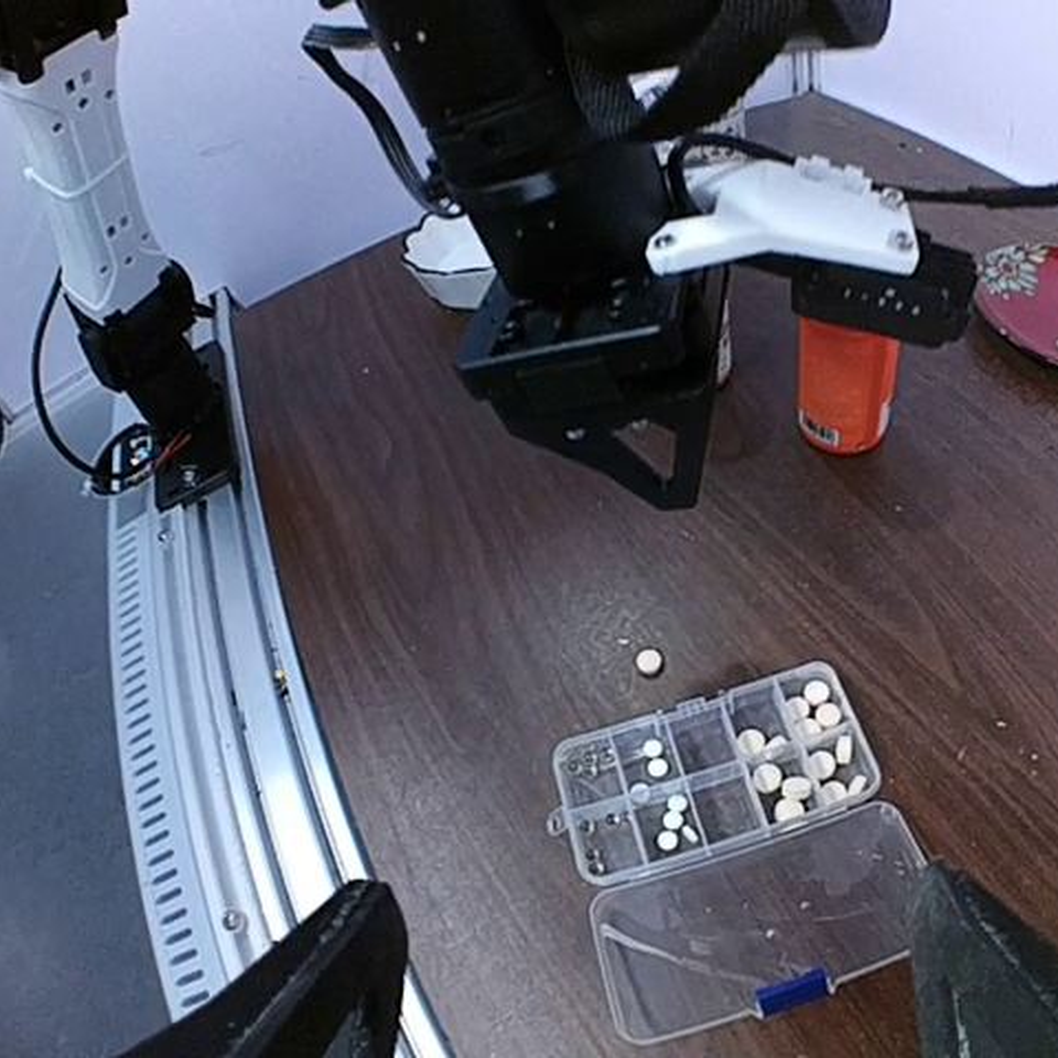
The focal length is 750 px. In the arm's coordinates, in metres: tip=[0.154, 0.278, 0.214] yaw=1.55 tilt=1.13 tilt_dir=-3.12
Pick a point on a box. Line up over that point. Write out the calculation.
Box: at (748, 920)
Spot straight below the gripper: (715, 1009)
Offset right in the picture ≈ 0.014 m
Offset up in the picture ≈ 0.035 m
Picture right, in the arm's axes = (cos(yaw), sin(yaw)) = (cos(1.55), sin(1.55)) = (0.021, 1.000)
Picture up, in the arm's axes = (-sin(yaw), cos(yaw)) = (-1.000, 0.021)
Move = offset right · picture right + offset up · picture up = 0.014 · (0.021, 1.000) + 0.035 · (-1.000, 0.021) = (-0.035, 0.015) m
Goal = tip + move = (0.154, 0.278) + (-0.035, 0.015) = (0.119, 0.293) m
Length of the move = √((-0.035)² + 0.015²) = 0.038 m
Lined up to begin with (within 0.02 m)? 0.038 ≥ 0.02, so no
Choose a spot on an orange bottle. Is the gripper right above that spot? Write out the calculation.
Orange bottle: at (845, 364)
Spot straight below the gripper: (715, 1009)
Offset right in the picture ≈ 0.087 m
Offset up in the picture ≈ 0.279 m
Picture right, in the arm's axes = (cos(yaw), sin(yaw)) = (cos(1.55), sin(1.55)) = (0.021, 1.000)
Picture up, in the arm's axes = (-sin(yaw), cos(yaw)) = (-1.000, 0.021)
Move = offset right · picture right + offset up · picture up = 0.087 · (0.021, 1.000) + 0.279 · (-1.000, 0.021) = (-0.277, 0.093) m
Goal = tip + move = (0.154, 0.278) + (-0.277, 0.093) = (-0.123, 0.371) m
Length of the move = √((-0.277)² + 0.093²) = 0.292 m
Lined up (within 0.02 m)? 0.292 ≥ 0.02, so no
